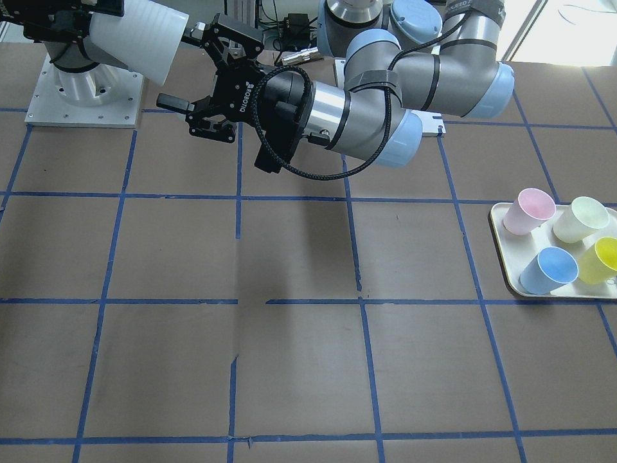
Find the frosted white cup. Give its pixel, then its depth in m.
(144, 40), 0.448 m
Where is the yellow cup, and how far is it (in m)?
(608, 256), 0.885 m
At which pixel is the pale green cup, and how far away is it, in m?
(585, 215), 0.933 m
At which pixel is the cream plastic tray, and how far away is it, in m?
(536, 263), 0.845 m
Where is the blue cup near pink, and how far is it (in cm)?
(553, 267), 87.6 cm
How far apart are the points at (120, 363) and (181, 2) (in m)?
2.120
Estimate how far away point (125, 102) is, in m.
1.081
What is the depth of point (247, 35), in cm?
48.4
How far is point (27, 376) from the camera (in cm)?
76.8
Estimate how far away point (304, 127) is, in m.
0.535
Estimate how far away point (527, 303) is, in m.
0.876
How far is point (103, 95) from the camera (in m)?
1.062
